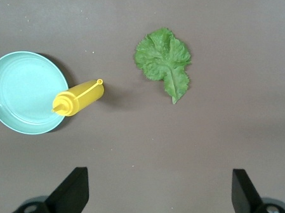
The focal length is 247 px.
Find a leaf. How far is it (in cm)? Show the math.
Location: (163, 61)
Endpoints: (143, 38), (188, 83)
Apparent size = sqrt((188 - 143)**2 + (83 - 38)**2) = 64 px
Real size ~ 14.4 cm
Distance = focal length * real size / apparent size = 247 * 14.4 / 64 = 55.6 cm
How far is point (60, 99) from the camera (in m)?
0.432
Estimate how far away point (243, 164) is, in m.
0.601
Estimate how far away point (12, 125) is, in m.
0.588
